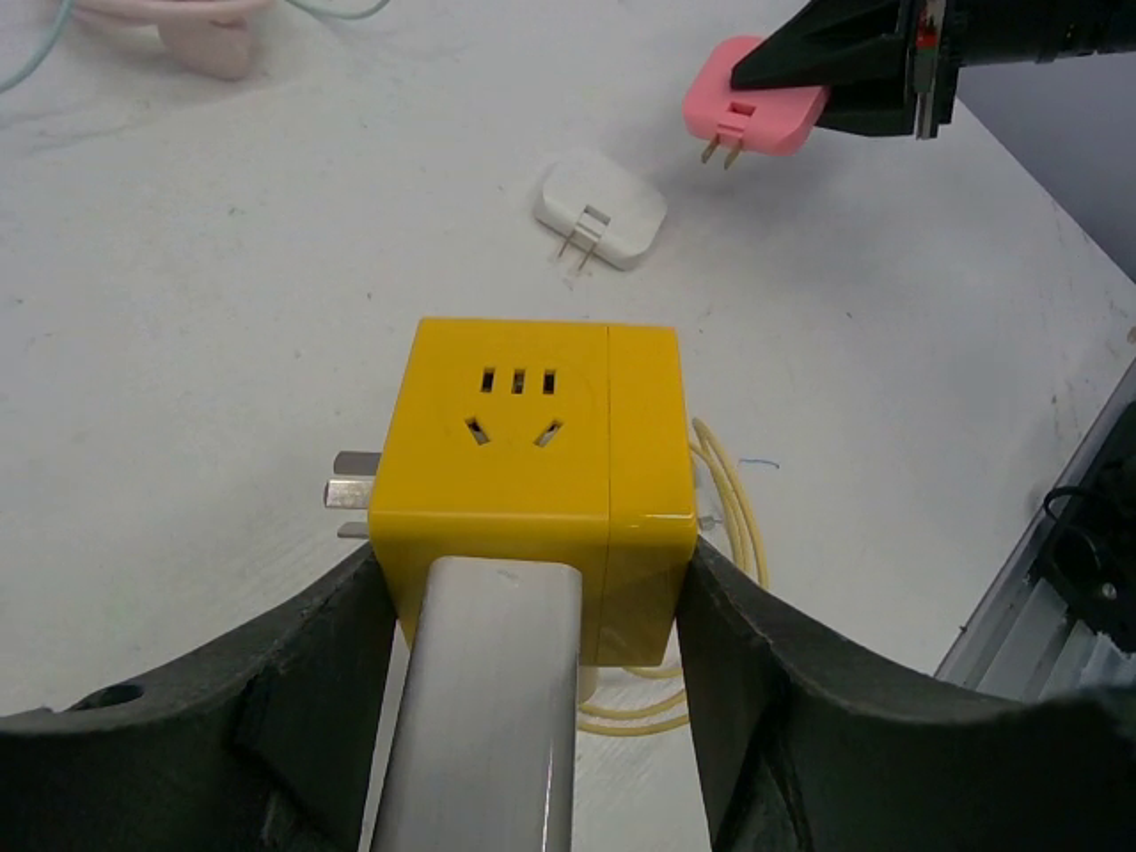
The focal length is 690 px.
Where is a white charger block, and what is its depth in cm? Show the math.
Position in the image: (606, 212)
Edges: (547, 179), (652, 242)
Apparent size = sqrt((652 - 547)^2 + (242 - 179)^2) = 122 px
True size ≈ 6.4 cm
Distance = focal length * true size / apparent size = 690 * 6.4 / 122 = 36.2 cm
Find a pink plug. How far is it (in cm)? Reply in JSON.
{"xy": [774, 119], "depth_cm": 34.0}
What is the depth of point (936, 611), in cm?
35.6
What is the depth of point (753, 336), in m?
0.390
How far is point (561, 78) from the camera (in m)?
0.421
